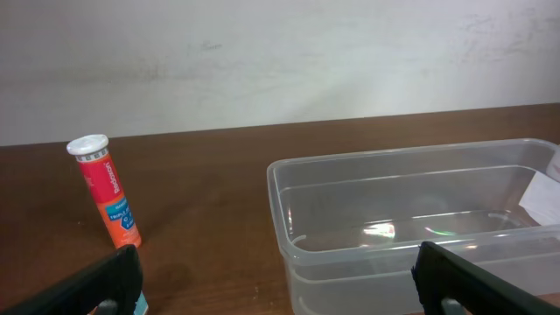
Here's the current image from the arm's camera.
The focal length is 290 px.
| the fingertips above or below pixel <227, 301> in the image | above |
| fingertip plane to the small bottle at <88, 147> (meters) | 0.163 |
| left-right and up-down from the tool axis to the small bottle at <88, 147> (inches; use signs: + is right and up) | -6.9, -1.3 |
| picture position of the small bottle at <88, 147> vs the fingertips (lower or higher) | higher |
